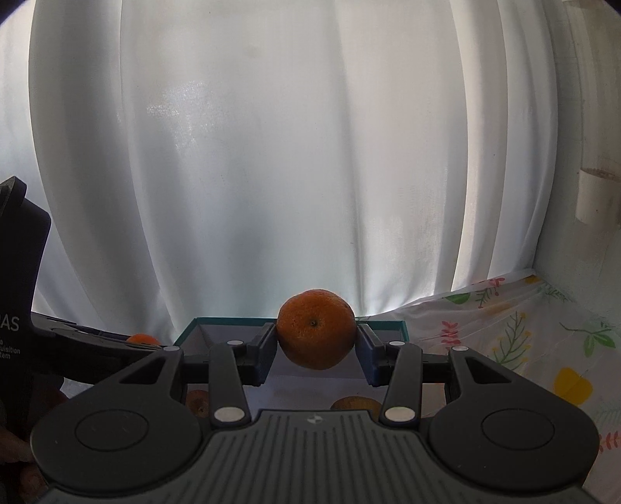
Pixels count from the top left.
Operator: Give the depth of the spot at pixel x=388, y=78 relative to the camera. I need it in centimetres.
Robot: 30.7 cm
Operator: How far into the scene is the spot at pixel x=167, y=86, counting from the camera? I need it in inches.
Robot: 10.7 in
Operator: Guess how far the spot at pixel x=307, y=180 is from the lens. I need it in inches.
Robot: 14.4 in
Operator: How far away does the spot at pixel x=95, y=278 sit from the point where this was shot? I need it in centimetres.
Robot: 36.5 cm
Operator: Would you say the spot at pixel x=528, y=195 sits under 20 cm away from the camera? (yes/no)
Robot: No
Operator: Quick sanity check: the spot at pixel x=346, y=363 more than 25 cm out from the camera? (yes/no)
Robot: Yes
